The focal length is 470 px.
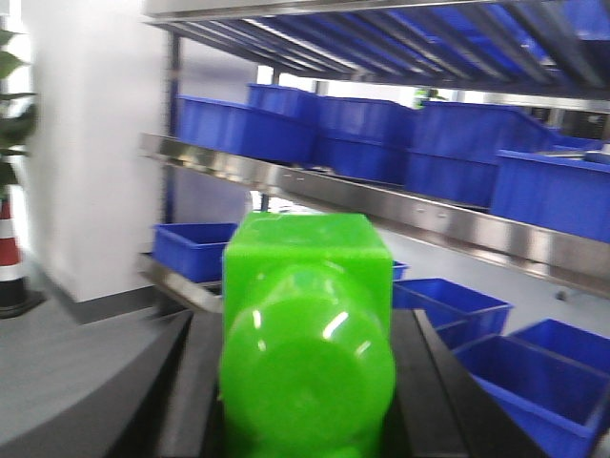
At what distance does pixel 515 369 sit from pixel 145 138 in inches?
68.13

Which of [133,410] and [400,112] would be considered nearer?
[133,410]

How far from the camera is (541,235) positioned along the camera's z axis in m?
0.95

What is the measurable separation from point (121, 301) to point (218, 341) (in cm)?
245.1

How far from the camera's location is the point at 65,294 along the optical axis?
2342mm

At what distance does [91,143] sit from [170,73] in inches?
18.68

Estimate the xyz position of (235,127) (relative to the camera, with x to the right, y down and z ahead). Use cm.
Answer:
(-20.8, -28.9, 169.4)

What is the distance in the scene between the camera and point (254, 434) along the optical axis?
8.5cm

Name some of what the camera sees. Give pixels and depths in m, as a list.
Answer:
- green block (307, 316): 0.082 m

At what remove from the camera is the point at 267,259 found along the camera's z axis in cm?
9.3

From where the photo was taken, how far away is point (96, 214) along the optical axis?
2194 mm

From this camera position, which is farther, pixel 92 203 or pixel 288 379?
pixel 92 203

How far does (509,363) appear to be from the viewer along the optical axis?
1.44m

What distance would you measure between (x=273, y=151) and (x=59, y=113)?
1083 mm

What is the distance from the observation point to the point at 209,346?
4.05 inches

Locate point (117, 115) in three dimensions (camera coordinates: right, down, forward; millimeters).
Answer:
(-789, -411, 2122)

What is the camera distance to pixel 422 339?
0.10 meters

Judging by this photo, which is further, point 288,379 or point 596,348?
point 596,348
